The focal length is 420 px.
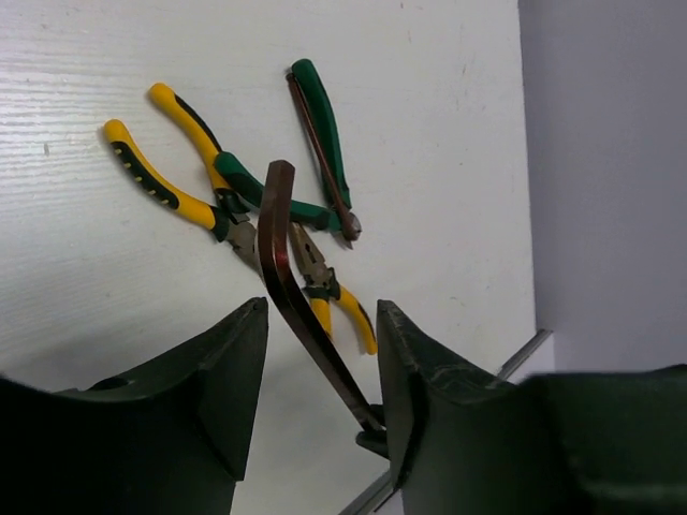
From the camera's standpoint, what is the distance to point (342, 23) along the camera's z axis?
0.359 metres

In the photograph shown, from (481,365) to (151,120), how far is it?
0.502 meters

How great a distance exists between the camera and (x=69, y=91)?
22.6 cm

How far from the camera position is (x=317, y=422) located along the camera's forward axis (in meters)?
0.370

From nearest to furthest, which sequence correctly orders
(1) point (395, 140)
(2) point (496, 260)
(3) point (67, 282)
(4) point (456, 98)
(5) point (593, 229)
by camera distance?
(3) point (67, 282) < (1) point (395, 140) < (4) point (456, 98) < (2) point (496, 260) < (5) point (593, 229)

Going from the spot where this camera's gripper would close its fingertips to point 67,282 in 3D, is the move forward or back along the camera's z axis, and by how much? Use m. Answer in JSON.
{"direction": "forward", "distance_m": 0.082}

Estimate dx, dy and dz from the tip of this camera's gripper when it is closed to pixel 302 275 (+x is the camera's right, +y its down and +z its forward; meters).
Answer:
(-0.022, -0.006, 0.197)

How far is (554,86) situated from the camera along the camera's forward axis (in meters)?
0.617

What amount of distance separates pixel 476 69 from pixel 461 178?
0.138 meters

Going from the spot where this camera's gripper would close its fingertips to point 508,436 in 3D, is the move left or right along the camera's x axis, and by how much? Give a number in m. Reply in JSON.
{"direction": "right", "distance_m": 0.022}

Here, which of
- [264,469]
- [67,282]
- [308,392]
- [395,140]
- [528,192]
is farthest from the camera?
[528,192]

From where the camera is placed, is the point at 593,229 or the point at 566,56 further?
the point at 593,229

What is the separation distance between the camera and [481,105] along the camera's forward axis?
528 millimetres

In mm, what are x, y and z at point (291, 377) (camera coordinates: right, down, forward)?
(-36, 95, 347)

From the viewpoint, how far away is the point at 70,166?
0.750 ft

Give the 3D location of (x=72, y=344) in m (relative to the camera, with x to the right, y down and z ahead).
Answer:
(-0.148, 0.047, 0.235)

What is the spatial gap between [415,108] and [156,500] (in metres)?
0.432

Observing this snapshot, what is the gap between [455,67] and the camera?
0.483m

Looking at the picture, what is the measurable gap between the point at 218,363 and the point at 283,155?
25.7 cm

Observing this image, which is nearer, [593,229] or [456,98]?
[456,98]

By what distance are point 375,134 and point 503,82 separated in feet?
0.926

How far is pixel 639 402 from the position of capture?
0.107 feet

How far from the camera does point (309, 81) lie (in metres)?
0.317

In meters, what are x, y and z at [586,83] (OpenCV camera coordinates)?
(0.355, -0.252, 0.588)

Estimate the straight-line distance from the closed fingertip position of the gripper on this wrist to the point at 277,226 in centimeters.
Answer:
4.4

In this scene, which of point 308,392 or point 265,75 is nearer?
point 265,75

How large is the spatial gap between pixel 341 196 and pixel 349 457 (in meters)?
0.248
